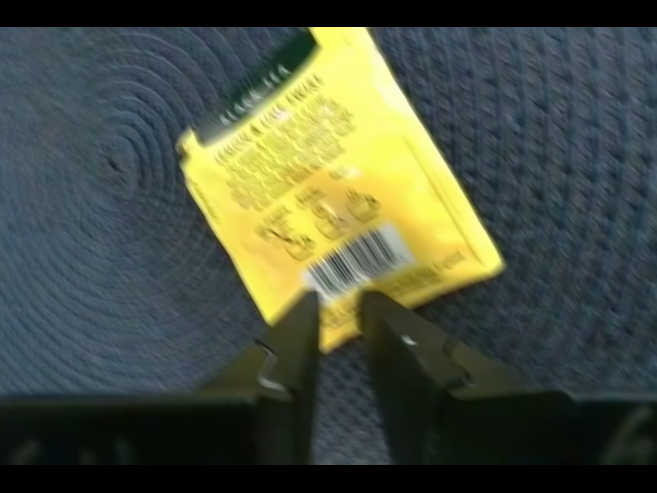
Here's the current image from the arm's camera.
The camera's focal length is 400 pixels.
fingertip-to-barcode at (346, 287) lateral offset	Left 2 millimetres
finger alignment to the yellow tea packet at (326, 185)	Left 7 millimetres, up 35 millimetres
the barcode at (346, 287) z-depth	102 millimetres
